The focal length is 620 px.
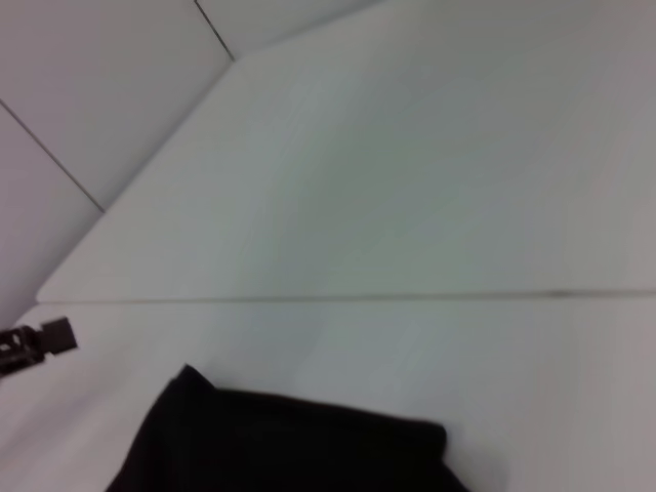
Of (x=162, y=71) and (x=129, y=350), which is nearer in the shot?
(x=129, y=350)

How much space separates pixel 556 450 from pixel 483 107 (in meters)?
0.373

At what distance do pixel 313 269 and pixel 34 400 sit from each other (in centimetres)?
33.3

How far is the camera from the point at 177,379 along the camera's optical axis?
529mm

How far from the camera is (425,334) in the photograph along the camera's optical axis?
1.412 ft

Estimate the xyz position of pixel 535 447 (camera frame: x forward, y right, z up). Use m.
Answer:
(0.332, 0.107, -0.106)

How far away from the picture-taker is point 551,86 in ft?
1.877

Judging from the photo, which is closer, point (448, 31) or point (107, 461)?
point (107, 461)

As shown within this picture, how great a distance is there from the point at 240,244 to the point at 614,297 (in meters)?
0.392

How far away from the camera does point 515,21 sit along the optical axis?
2.312 ft

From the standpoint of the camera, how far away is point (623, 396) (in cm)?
32.8

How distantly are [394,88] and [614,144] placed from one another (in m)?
0.322

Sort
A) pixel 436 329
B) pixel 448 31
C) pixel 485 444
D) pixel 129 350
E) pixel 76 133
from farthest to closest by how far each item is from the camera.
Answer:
pixel 76 133
pixel 448 31
pixel 129 350
pixel 436 329
pixel 485 444

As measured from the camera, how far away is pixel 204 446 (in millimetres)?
453

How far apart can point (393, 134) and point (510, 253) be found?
25.8 centimetres

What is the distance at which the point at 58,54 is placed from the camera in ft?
3.001

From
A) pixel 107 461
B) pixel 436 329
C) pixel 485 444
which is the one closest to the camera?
pixel 485 444

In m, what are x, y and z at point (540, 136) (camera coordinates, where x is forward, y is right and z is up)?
(0.526, 0.174, 0.094)

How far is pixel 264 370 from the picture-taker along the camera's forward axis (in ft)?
1.608

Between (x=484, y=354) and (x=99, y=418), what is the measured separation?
1.167 feet

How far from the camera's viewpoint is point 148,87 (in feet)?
3.385

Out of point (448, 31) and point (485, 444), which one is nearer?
point (485, 444)

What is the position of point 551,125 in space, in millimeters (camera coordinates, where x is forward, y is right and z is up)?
(529, 184, 104)
